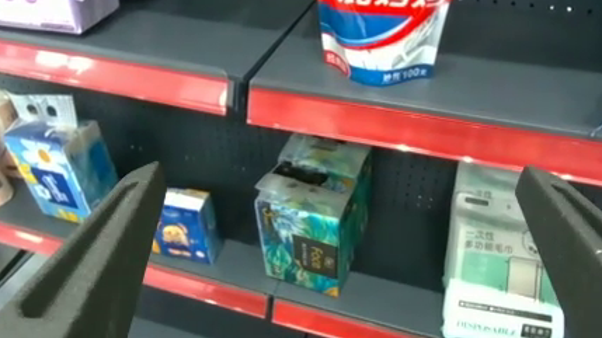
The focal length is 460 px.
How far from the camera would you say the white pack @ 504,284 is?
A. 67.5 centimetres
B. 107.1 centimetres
A
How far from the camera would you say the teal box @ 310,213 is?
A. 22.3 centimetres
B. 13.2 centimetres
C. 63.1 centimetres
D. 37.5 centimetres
C
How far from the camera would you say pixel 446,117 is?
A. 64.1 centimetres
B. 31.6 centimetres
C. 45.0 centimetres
C
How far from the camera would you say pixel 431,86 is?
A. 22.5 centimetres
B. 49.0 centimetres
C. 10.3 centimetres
B
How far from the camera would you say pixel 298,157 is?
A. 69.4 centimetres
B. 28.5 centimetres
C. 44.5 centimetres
A
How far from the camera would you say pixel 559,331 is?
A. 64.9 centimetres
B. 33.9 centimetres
A
